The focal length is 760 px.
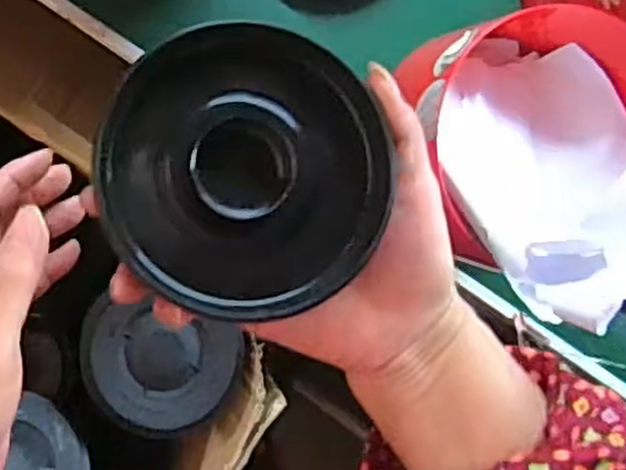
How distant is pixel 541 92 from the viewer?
1.870 feet

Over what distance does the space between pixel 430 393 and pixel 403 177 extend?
9.9 cm

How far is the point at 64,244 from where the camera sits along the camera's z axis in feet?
1.26

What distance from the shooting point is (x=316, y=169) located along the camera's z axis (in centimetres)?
34.7

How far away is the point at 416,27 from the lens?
566 mm

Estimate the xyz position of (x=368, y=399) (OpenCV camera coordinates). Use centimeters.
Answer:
(2.2, 7.4, 38.4)

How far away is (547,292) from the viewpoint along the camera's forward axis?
449mm

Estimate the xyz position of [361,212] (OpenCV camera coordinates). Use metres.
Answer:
(0.019, -0.011, 0.341)

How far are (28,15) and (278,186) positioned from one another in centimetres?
32.3

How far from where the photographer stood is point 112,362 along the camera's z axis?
1.900ft

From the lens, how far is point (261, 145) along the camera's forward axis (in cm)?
33.2

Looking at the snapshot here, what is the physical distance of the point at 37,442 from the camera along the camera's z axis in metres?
0.58

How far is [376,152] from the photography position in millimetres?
335

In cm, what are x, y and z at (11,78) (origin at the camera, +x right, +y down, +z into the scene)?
(-22.4, -11.5, 52.8)
